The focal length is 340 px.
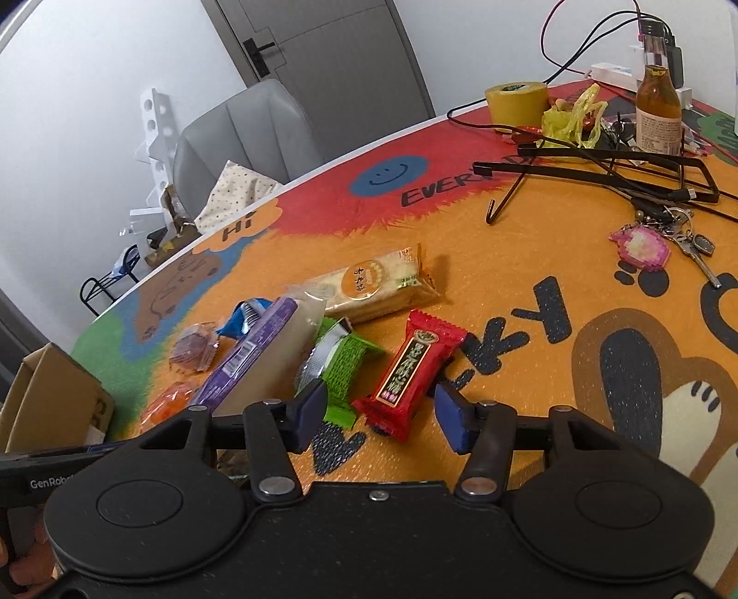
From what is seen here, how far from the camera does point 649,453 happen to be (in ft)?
0.37

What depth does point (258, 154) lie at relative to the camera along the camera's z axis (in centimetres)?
93.0

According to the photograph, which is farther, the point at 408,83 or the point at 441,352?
the point at 408,83

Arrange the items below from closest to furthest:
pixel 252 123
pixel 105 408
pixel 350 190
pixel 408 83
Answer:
pixel 105 408, pixel 350 190, pixel 252 123, pixel 408 83

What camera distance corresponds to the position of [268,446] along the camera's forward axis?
0.234 feet

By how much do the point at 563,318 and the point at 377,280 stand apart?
0.386 feet

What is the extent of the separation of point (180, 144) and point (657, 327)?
1187mm

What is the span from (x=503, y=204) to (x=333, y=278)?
15.1cm

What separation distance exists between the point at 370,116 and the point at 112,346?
1.78m

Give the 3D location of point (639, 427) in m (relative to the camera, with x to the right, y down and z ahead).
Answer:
(0.124, 0.059, 0.123)

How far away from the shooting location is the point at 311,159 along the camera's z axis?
0.87m

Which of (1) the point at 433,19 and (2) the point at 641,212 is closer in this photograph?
(2) the point at 641,212

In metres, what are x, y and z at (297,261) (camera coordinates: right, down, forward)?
(-0.078, -0.040, 0.321)

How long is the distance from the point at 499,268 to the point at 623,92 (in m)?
0.46

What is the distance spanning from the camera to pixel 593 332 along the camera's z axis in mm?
166

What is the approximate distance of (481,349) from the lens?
0.619 feet

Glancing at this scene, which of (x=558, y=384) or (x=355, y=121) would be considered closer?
(x=558, y=384)

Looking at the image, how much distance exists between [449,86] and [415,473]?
66.30 inches

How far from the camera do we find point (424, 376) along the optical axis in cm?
17.2

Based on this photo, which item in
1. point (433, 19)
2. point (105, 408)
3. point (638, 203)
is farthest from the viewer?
point (433, 19)

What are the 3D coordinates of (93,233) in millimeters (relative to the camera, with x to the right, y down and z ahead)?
(-1834, -453, 1615)

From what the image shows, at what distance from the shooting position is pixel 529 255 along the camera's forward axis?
0.727ft

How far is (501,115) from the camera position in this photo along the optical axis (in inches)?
13.72
